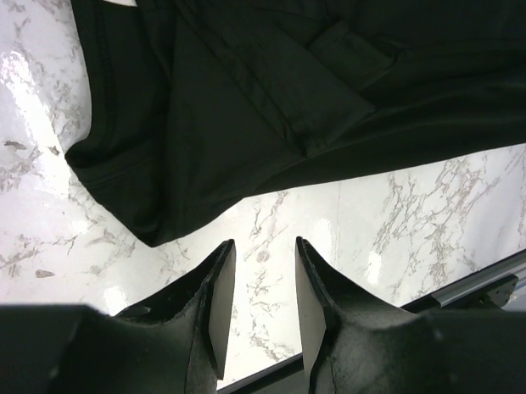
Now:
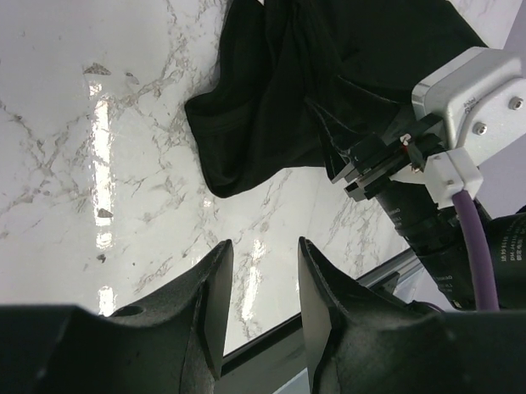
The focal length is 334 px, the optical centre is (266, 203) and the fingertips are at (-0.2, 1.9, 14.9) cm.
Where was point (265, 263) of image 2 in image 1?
[276, 291]
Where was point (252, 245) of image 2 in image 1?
[250, 276]
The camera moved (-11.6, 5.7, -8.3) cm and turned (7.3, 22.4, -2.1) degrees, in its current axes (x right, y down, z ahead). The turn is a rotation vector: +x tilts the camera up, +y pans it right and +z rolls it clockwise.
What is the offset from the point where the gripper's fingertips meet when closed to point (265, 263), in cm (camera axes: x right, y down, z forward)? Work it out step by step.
Same point in image 1: (276, 291)
Lens distortion: small
Corrected for the turn = (276, 291) rotated by (-7.3, -22.4, 2.1) degrees = (132, 345)
Disparity in x = 132 - 265 = -133 px
Pixels from centre = 132 - 266 = -134 px
Depth = (focal length * move right - pixels from centre * move ahead) / disparity = (334 * (-11.6) - (-134) * (-8.3)) / (-133) = (-3874.4 - 1112.2) / (-133) = -4986.6 / (-133) = 37.5 cm
Right of the camera = (x - centre x) * depth / focal length = (265 - 266) * 37.5 / 334 = -0.1 cm
Down from the camera = (y - centre y) * depth / focal length = (263 - 203) * 37.5 / 334 = 6.7 cm
From the fingertips = (right, down, depth) - fingertips = (-0.1, 6.7, 37.5) - (-0.2, 1.9, 14.9) = (0.1, 4.8, 22.6) cm
If I closed now, would that point be between the fingertips? no
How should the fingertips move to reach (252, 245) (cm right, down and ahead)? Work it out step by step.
Same point in image 1: (250, 276)
Lens distortion: small
Corrected for the turn = (250, 276) rotated by (-7.3, -22.4, 2.1) degrees = (101, 330)
Disparity in x = 101 - 252 = -151 px
Pixels from centre = 101 - 266 = -165 px
Depth = (focal length * move right - pixels from centre * move ahead) / disparity = (334 * (-11.6) - (-165) * (-8.3)) / (-151) = (-3874.4 - 1369.5) / (-151) = -5243.9 / (-151) = 34.7 cm
Right of the camera = (x - centre x) * depth / focal length = (252 - 266) * 34.7 / 334 = -1.5 cm
Down from the camera = (y - centre y) * depth / focal length = (245 - 203) * 34.7 / 334 = 4.4 cm
From the fingertips = (right, down, depth) - fingertips = (-1.5, 4.4, 34.7) - (-0.2, 1.9, 14.9) = (-1.3, 2.5, 19.8) cm
If I closed now, would that point be between the fingertips? no
